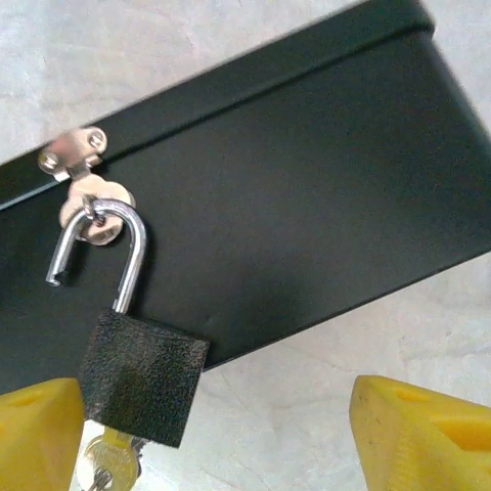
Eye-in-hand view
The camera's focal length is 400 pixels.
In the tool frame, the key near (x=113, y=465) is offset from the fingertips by 1 in to the left, 1 in down and 0 in forward.
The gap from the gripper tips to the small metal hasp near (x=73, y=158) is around 3 in.
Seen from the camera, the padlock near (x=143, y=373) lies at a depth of 4 in.
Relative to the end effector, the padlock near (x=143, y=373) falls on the left.
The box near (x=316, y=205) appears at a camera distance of 5 in.
